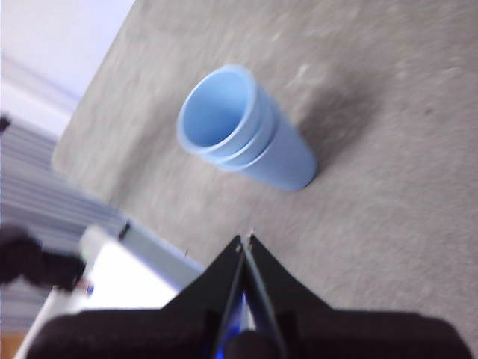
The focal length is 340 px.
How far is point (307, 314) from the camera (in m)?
0.058
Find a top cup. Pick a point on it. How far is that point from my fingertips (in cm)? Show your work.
Where the fingertips would meet: pixel (244, 243), depth ≈ 13.4 cm
Top cup: pixel (219, 115), depth ≈ 33.5 cm
Ahead = object depth − fingertip depth = 33.5 − 13.4 = 20.1 cm
Right of the fingertips ≈ -2.5 cm
Down from the fingertips ≈ -8.9 cm
Straight-line distance = √(ahead² + right² + down²) = √(20.1² + (-2.5)² + (-8.9)²) = 22.1 cm
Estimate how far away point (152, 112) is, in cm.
62.2
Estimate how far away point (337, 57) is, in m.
0.419
